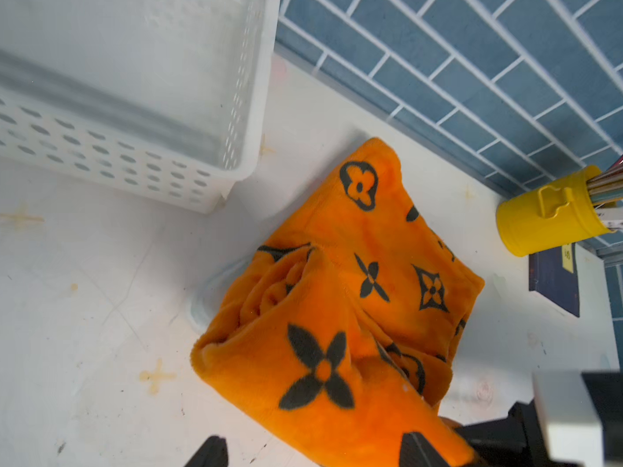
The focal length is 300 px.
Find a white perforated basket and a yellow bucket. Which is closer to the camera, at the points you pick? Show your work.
White perforated basket: at (111, 89), depth ≈ 24.1 cm
Yellow bucket: at (549, 217), depth ≈ 41.2 cm
Comparison: 24.1 < 41.2
Answer: white perforated basket
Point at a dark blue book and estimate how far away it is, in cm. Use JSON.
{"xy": [554, 283], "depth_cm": 50.9}
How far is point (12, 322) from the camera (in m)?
0.19
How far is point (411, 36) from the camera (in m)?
0.32
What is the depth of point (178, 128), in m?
0.26
